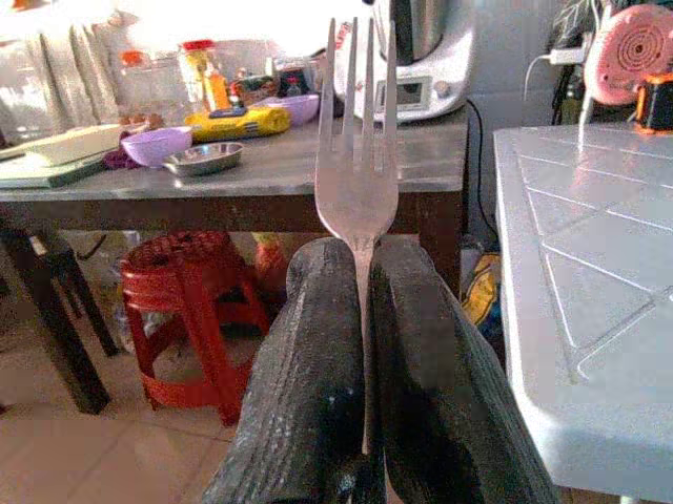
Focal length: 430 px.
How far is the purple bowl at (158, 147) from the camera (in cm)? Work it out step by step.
Real span ≈ 12.7 cm
Edge pixels: (128, 155), (192, 140)
Span in pixels = √((192 - 128)² + (155 - 140)²) = 66 px
Distance = focal length · real span / span in pixels = 430 · 12.7 / 66 = 82.7 cm
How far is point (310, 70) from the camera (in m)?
1.203
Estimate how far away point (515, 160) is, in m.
0.633
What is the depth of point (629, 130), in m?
0.705
